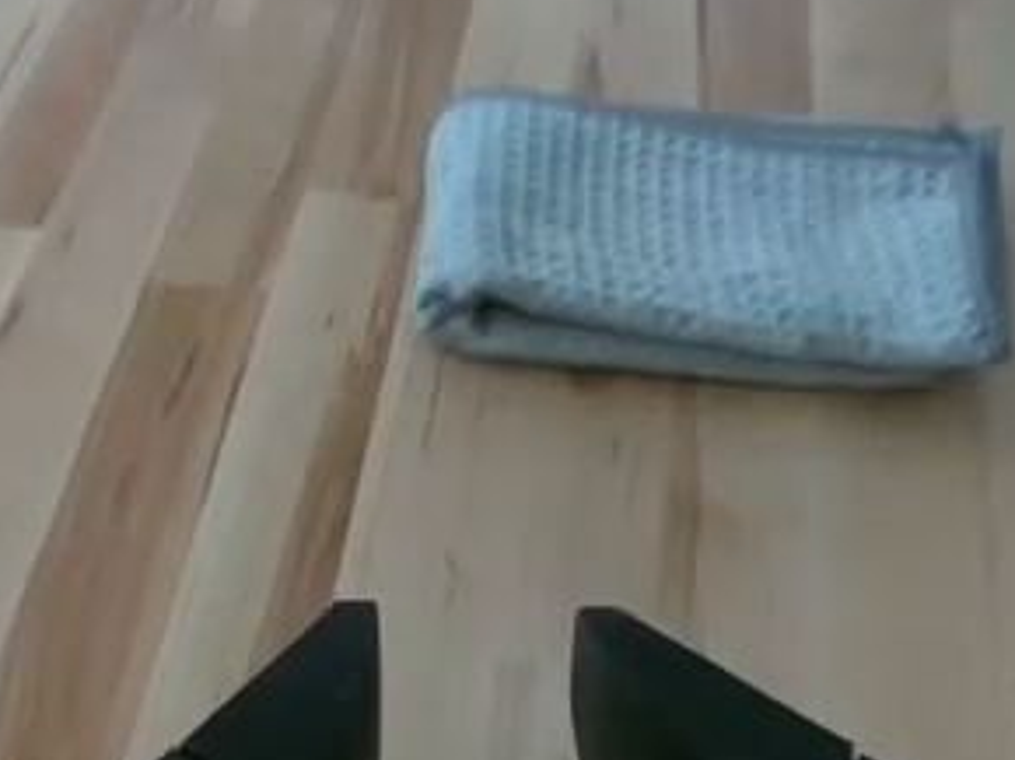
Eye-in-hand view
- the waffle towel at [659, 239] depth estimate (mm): 399
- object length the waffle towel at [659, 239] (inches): 7.5
